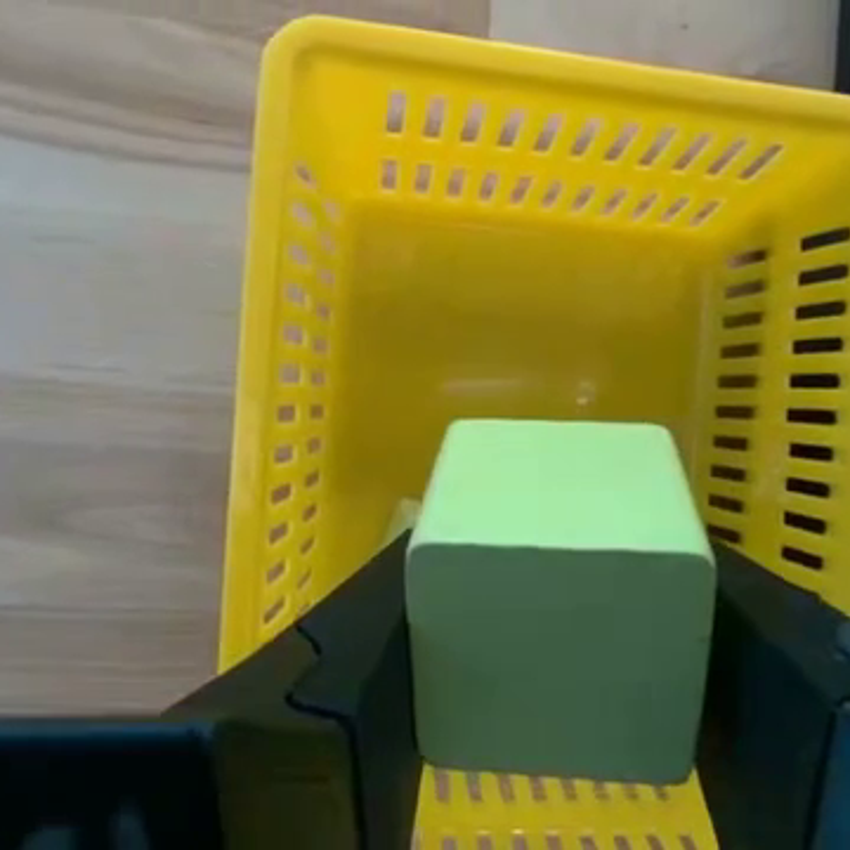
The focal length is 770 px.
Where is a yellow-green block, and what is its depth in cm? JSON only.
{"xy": [558, 593], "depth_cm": 7.5}
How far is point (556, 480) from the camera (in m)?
0.088
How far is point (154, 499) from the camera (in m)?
0.173
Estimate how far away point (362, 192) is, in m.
0.167
